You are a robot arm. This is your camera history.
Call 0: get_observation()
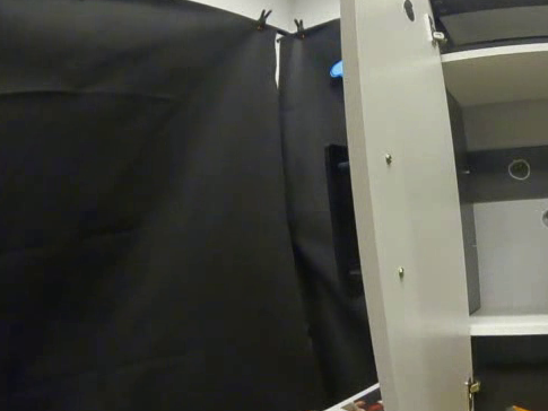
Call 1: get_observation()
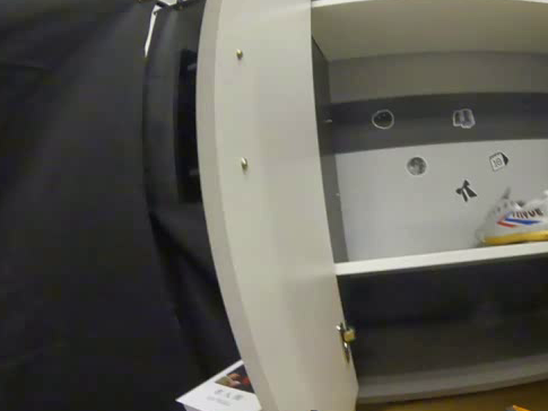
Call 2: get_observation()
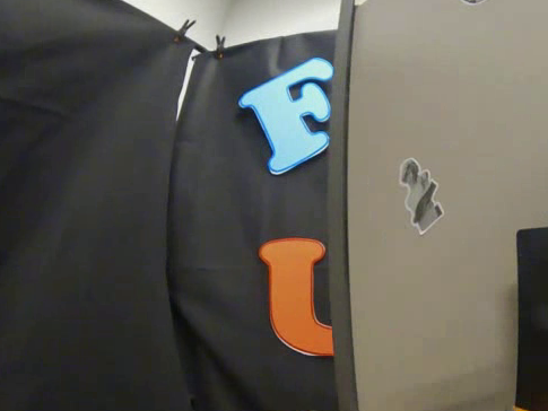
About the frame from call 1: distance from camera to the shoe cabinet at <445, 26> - 51.6 cm
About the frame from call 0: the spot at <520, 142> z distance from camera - 55.9 cm
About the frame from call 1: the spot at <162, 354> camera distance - 88.8 cm
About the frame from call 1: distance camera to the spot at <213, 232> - 22.1 cm
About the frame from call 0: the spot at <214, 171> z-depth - 94.4 cm
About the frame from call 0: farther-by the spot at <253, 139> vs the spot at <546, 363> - 55.9 cm
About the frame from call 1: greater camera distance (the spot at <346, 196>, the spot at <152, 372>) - the spot at <152, 372>
